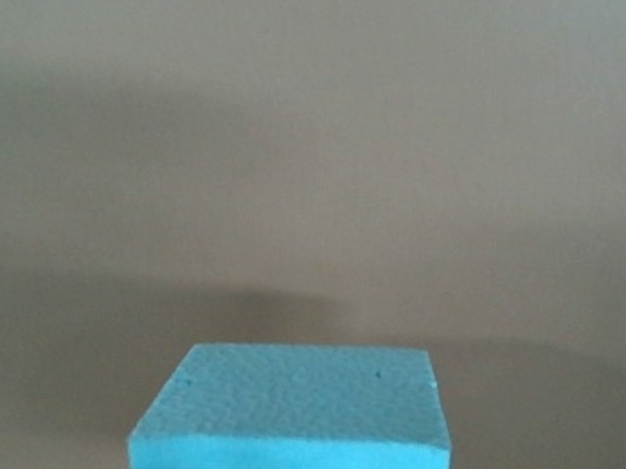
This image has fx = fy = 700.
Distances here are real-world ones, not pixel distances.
The straight-line distance between pixel (169,367) and pixel (47,214) is 68 mm.
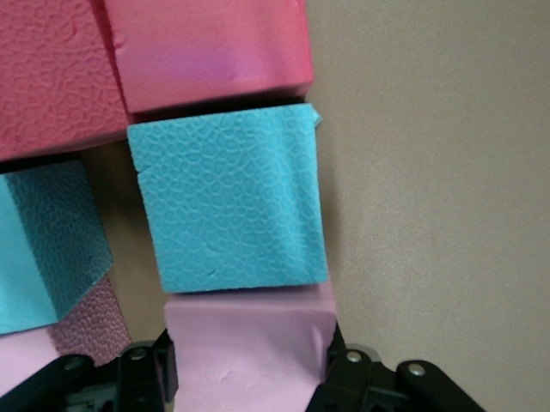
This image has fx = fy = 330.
The straight-line distance between pixel (497,378) and pixel (344,97) is 177 mm.
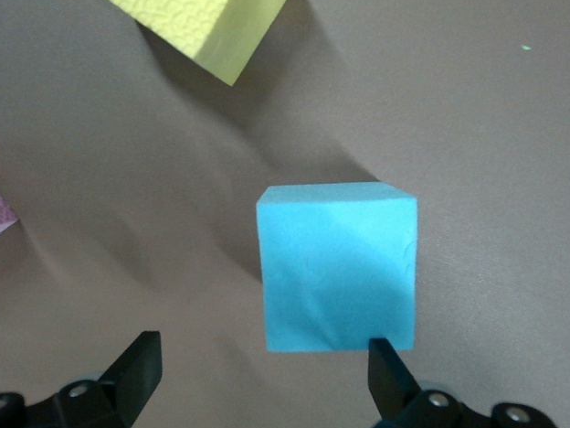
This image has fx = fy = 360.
The straight-line distance between pixel (297,178) and pixel (192,156) is 56 mm.
